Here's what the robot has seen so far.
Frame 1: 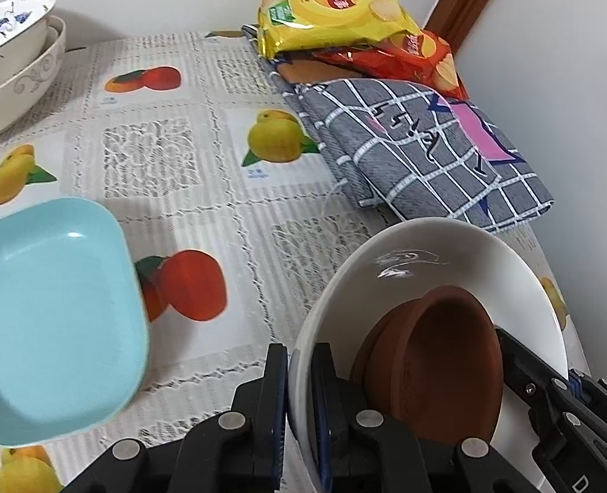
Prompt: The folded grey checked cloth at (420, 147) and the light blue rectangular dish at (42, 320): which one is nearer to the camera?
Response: light blue rectangular dish

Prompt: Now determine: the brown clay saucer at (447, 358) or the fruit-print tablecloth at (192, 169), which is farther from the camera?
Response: fruit-print tablecloth

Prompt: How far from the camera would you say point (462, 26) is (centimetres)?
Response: 47.2

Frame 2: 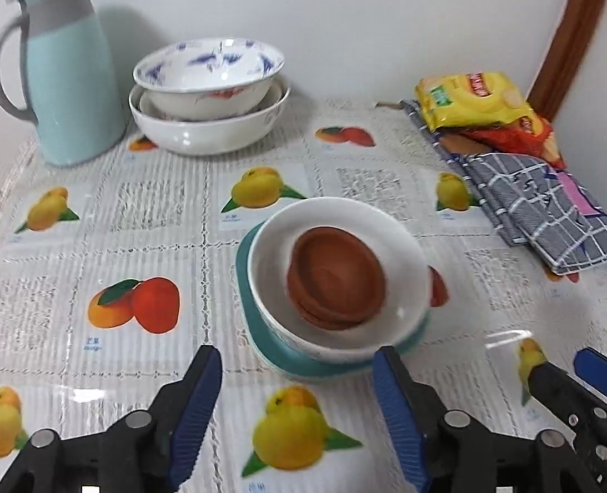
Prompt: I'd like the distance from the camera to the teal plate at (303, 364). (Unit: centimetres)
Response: 21.0

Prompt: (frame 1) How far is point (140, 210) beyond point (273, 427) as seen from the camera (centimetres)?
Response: 15.8

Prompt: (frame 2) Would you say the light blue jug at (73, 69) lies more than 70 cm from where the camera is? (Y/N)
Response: N

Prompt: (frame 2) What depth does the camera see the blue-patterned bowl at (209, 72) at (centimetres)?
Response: 42.1

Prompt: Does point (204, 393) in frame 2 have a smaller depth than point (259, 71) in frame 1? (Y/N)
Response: Y

